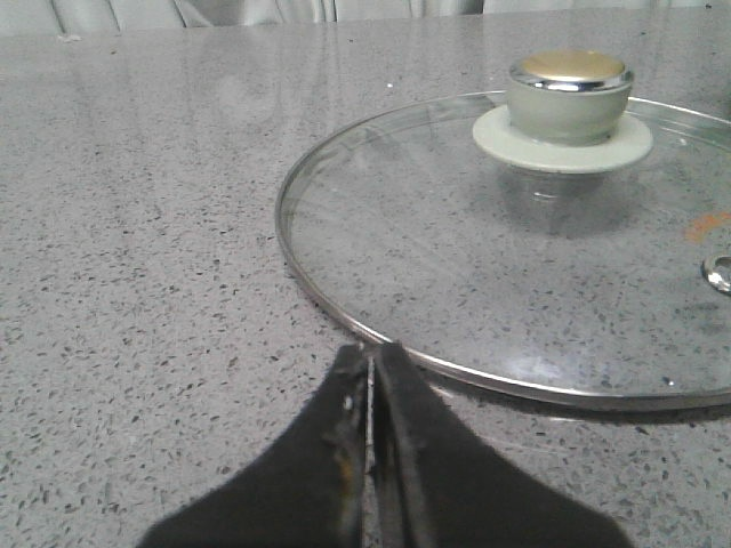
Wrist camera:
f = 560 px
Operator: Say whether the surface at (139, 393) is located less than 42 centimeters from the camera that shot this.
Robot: Yes.
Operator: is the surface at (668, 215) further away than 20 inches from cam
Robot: No.
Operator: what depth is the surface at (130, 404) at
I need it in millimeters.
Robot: The camera is 175 millimeters from the surface at (130, 404).
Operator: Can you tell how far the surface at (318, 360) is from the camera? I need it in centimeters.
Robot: 18.7 centimeters or so.
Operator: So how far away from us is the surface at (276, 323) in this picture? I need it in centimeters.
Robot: Depth: 20.2 centimeters.
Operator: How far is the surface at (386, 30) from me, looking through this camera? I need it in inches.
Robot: It's 21.6 inches away.
